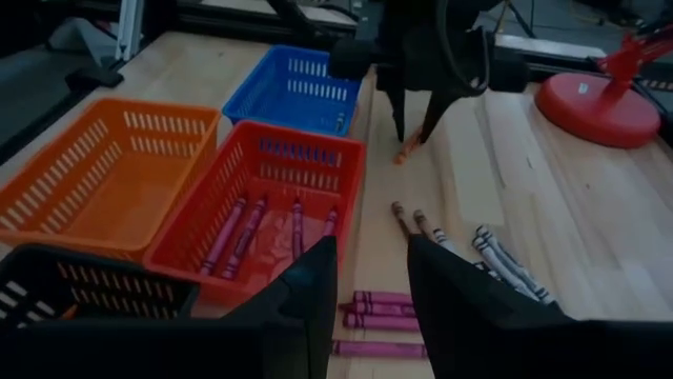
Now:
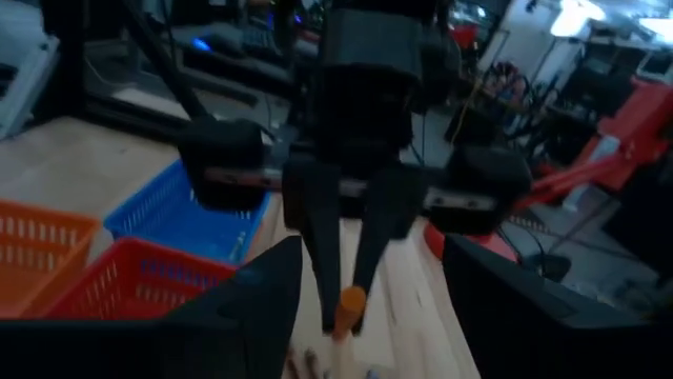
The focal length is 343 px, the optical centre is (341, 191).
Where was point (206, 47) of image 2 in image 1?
out of view
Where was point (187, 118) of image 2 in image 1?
[273, 12]
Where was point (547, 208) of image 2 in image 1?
out of view
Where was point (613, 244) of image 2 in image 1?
out of view
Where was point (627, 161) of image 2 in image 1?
out of view
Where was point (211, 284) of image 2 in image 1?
[322, 156]
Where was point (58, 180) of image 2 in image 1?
[178, 87]
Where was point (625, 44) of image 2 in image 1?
out of view
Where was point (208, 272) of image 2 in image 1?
[317, 144]
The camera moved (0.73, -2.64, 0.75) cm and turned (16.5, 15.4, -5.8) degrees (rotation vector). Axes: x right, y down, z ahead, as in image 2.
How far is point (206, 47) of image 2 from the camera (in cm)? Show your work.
Match in image 1: out of view, so can't triangulate
Estimated depth ≈ 84.7 cm
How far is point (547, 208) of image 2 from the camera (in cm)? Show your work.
Match in image 1: out of view, so can't triangulate
Estimated depth ≈ 347.4 cm
